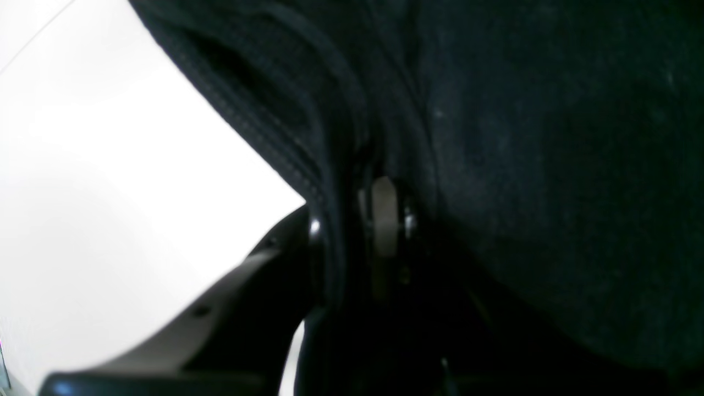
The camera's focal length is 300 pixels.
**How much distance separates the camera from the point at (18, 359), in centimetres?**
Approx. 35.2 cm

